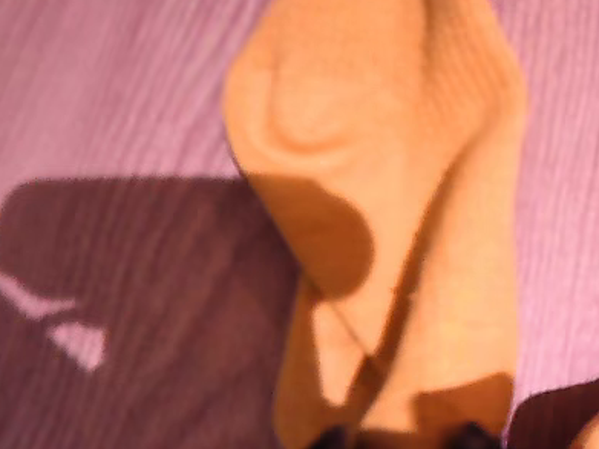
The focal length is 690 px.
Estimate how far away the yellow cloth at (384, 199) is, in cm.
16.9
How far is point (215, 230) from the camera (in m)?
0.179
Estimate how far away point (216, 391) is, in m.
0.172
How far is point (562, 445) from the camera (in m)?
0.168
